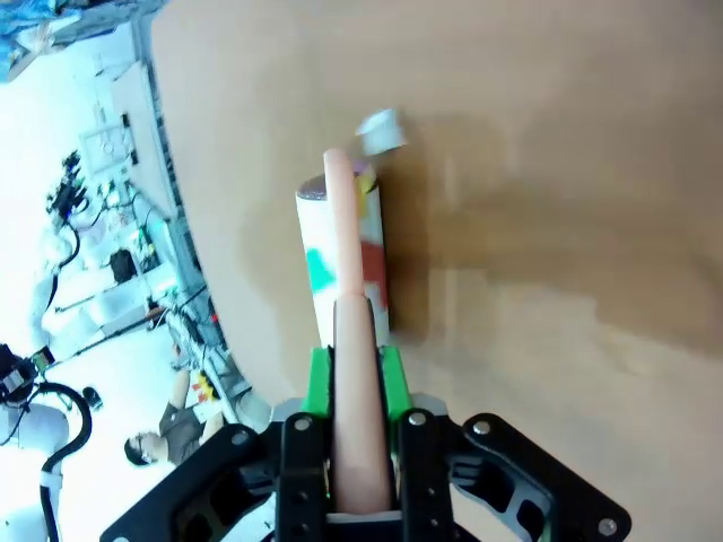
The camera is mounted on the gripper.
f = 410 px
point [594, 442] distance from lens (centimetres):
15.5
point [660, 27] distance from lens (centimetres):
8.1
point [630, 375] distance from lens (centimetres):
13.2
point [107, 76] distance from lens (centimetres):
372.5
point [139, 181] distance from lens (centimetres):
175.9
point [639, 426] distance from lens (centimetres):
13.3
